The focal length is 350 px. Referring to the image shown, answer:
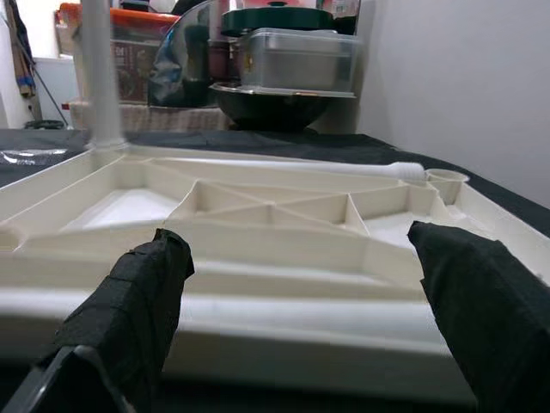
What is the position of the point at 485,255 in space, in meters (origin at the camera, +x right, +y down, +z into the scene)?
(0.045, 0.011, 0.075)

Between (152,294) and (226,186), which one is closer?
(152,294)

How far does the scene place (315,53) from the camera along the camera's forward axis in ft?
2.848

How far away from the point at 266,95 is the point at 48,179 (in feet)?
2.073

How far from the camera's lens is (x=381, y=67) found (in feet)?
2.748

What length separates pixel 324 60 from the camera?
88.0 cm

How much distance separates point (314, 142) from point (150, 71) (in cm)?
66.5

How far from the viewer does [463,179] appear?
432 millimetres

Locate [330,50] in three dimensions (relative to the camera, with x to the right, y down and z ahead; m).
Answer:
(0.129, -0.393, 0.872)

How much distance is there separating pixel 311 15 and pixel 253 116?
0.288 m

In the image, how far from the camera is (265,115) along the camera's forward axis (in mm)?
908

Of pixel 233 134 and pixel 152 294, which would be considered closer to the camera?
pixel 152 294

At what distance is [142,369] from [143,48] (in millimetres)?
1196

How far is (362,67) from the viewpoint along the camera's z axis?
0.902 metres

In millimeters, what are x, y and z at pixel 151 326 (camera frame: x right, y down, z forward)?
(-28, 26, 75)

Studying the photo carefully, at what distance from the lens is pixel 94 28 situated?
42.2 cm

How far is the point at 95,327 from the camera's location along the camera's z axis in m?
0.060

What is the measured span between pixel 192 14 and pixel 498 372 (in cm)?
125.0

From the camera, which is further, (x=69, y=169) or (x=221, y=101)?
(x=221, y=101)

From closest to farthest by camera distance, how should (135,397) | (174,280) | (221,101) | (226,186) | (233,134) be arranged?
(135,397), (174,280), (226,186), (233,134), (221,101)

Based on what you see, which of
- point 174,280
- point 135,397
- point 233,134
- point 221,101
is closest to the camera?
point 135,397

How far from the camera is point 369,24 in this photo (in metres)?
0.864

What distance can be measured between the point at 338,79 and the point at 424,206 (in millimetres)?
619
